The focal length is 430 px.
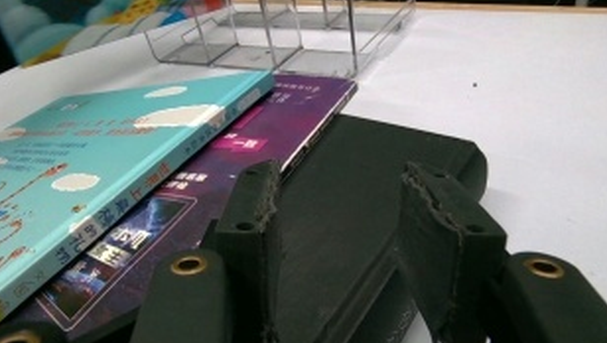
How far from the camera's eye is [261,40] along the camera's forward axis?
1.493 feet

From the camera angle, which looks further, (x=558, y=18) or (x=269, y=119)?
(x=558, y=18)

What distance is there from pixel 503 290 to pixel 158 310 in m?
0.055

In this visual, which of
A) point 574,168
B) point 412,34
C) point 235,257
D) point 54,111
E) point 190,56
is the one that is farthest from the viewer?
point 190,56

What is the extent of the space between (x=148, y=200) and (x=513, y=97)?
246 millimetres

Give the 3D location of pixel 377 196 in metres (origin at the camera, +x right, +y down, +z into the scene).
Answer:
(0.032, 0.011, 0.183)

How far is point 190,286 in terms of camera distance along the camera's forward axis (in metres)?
0.066

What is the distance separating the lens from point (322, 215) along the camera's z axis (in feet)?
0.587

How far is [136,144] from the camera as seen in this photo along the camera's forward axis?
22.4 cm

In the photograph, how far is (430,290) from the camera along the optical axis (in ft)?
0.284

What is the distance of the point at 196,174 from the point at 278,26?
0.237 metres

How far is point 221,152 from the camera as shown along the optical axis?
0.710 ft

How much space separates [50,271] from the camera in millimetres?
162

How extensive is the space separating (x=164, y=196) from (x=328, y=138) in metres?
0.086

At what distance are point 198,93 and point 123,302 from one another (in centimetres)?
14.6

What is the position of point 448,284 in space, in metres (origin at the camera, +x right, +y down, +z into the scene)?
(0.027, 0.021, 0.078)

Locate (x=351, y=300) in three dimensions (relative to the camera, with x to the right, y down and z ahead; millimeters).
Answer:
(16, 44, 144)

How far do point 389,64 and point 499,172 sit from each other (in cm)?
16.4

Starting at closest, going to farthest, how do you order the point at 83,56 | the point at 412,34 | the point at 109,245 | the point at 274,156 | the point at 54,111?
1. the point at 109,245
2. the point at 274,156
3. the point at 54,111
4. the point at 412,34
5. the point at 83,56

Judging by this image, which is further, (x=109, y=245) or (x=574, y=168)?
(x=574, y=168)

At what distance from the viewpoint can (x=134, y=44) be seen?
20.65 inches

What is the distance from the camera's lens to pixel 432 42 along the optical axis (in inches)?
15.24

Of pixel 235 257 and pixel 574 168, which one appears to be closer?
pixel 235 257
